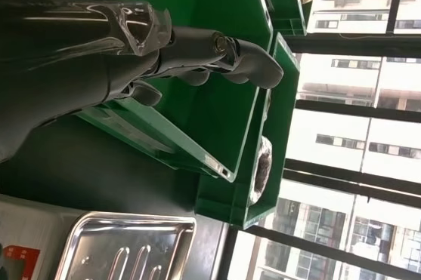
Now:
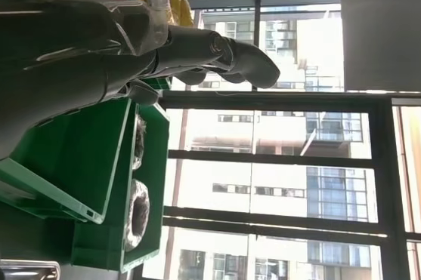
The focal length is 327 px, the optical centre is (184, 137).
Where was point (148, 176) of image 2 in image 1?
[272, 131]
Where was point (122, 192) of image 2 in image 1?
[252, 151]
